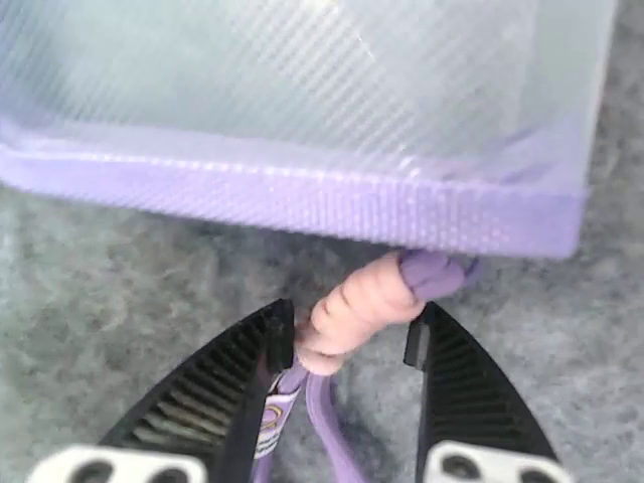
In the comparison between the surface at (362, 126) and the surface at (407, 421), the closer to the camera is the surface at (362, 126).
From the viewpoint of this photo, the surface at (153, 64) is 4.0 inches away.
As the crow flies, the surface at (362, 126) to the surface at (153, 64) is 1.9 inches.
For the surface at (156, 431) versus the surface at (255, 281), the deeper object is the surface at (255, 281).
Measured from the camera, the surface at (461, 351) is 4.1 inches away.
